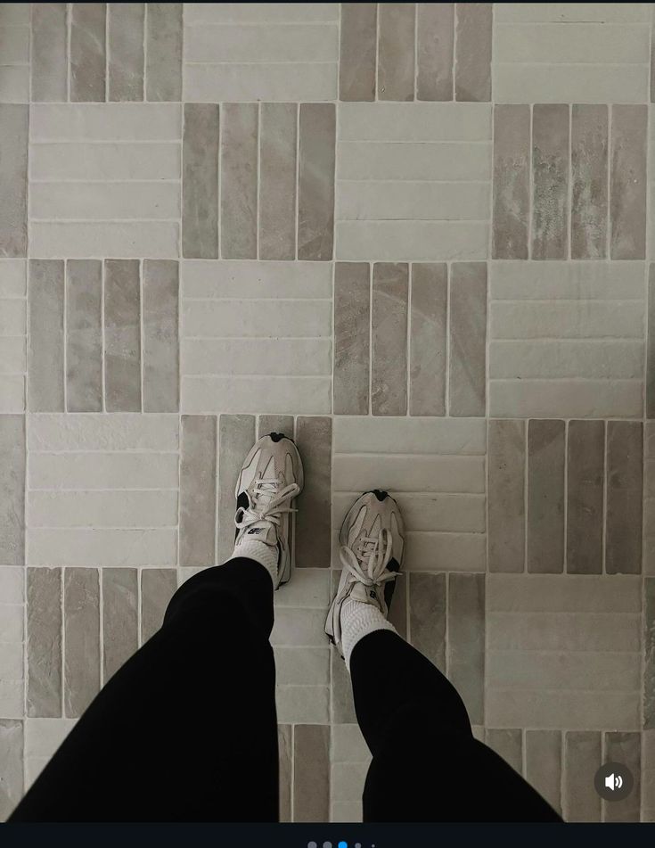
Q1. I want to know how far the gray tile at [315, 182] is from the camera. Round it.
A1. Estimated at 4 feet.

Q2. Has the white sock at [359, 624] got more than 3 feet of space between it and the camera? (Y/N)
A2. Y

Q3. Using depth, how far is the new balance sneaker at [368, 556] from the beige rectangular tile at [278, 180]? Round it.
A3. approx 2 feet

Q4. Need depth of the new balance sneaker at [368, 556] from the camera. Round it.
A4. Looks like 4 feet.

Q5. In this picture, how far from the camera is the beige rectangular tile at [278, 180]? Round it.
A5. I'd say 4 feet.

